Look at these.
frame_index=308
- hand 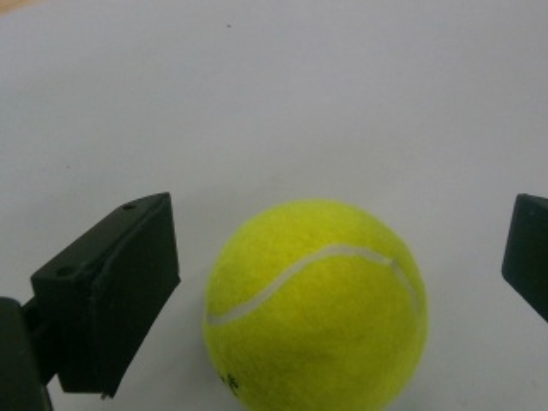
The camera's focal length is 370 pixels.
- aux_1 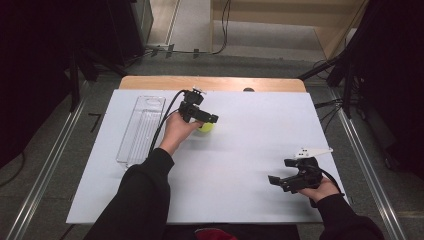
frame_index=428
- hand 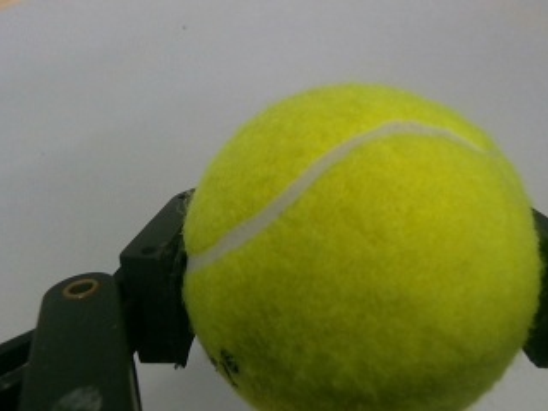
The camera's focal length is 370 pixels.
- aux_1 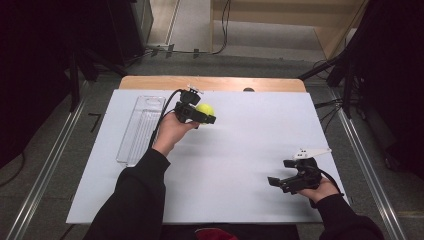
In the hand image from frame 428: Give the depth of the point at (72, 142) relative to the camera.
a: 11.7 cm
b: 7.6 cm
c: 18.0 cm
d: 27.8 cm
c
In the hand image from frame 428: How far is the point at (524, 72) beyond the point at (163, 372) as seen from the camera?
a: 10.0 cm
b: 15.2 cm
a
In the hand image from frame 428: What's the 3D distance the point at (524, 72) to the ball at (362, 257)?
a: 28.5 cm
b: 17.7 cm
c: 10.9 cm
a
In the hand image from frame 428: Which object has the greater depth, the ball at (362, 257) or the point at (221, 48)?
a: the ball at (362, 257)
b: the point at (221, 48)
b
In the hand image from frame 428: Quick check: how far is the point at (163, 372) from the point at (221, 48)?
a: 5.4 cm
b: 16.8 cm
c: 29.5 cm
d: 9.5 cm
b
